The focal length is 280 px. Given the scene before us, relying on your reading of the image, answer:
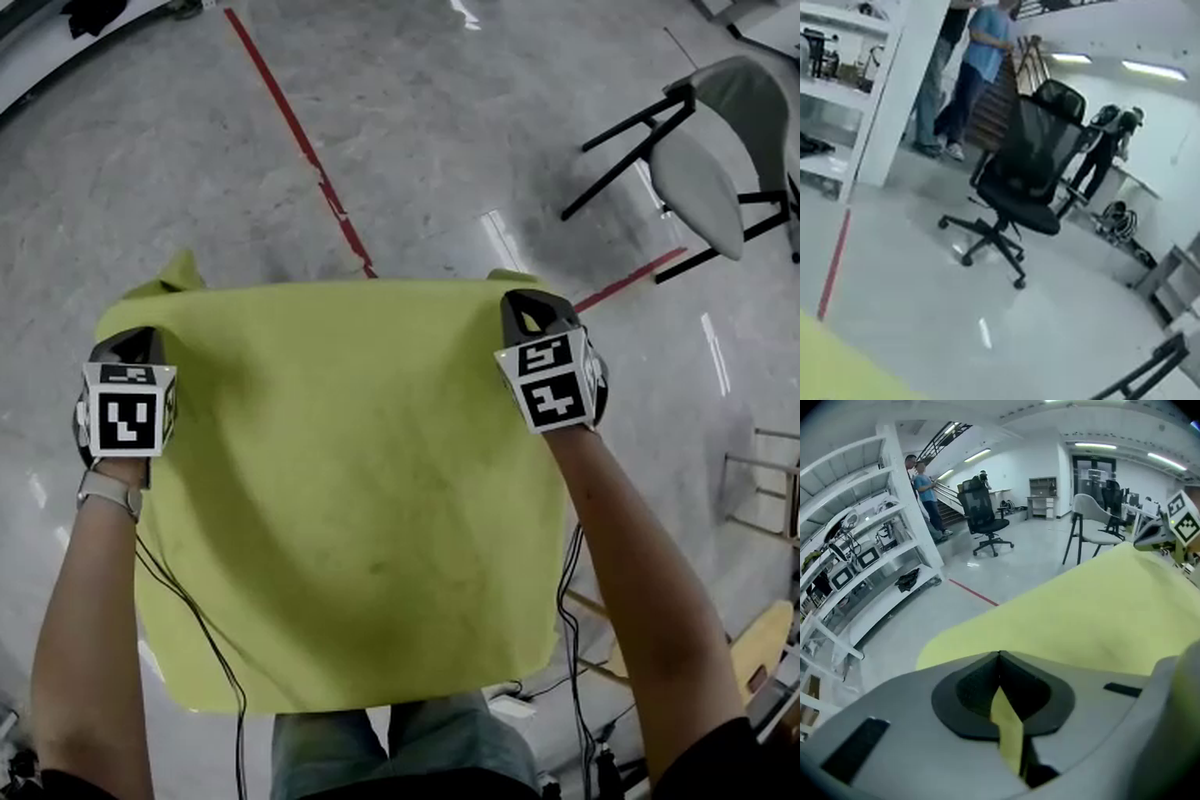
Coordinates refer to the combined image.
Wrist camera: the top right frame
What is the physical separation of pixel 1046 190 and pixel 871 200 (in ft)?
3.757

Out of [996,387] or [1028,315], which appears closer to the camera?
[996,387]

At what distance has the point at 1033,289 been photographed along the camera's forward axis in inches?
75.17

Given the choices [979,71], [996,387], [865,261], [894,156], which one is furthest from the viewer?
[979,71]

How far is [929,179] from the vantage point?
7.521ft

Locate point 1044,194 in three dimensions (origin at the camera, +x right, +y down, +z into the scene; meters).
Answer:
(0.289, -0.038, 2.056)

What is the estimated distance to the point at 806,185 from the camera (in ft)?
4.834

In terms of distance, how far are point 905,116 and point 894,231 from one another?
2.682ft

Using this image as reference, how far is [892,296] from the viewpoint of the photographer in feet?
3.526

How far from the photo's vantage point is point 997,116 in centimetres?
485.3

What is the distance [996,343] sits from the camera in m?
1.228

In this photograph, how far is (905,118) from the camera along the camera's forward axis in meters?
1.881

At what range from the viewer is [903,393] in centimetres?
12.1

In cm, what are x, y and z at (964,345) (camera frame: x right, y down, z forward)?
(-10.0, 57.8, 109.2)

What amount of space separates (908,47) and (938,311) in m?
1.565

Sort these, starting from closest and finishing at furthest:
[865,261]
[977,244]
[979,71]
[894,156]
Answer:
[865,261]
[977,244]
[894,156]
[979,71]

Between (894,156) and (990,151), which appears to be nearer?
(990,151)

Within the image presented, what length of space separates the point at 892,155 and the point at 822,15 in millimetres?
1015

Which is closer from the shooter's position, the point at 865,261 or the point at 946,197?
the point at 865,261

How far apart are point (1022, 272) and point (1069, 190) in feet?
1.808

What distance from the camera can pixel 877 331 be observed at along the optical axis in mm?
864

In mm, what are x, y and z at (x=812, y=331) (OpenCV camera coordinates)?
(-92, 69, 113)

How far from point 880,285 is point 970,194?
57.13 inches
